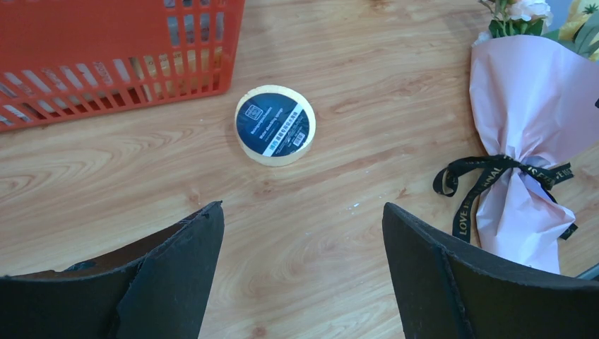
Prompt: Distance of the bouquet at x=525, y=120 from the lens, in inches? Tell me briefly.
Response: It's 17.2 inches away.

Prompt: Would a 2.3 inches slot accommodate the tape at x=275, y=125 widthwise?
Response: nope

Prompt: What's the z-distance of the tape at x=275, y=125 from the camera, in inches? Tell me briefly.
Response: Maybe 15.5 inches.

